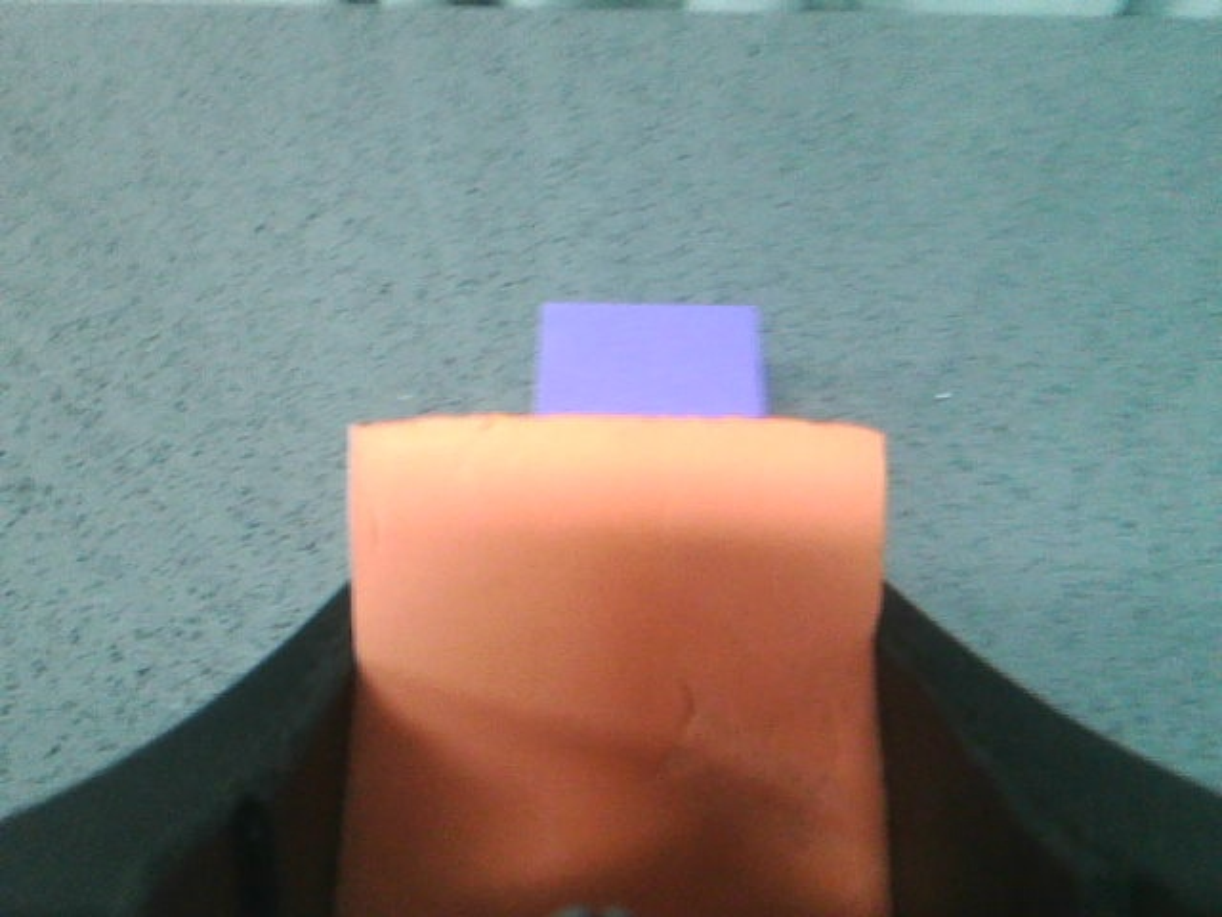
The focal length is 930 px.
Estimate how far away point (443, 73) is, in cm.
40.1
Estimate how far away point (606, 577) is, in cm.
9.5
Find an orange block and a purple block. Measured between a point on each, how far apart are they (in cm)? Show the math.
Orange block: at (617, 612), depth ≈ 9.4 cm
Purple block: at (673, 362), depth ≈ 25.2 cm
Difference in the image plane ≈ 3.8 cm
Depth difference = 25.2 - 9.4 = 15.8 cm
Distance = √(difference in the image plane² + depth difference²) = √(3.8² + 15.8²) = 16.3 cm
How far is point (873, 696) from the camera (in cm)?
9.7
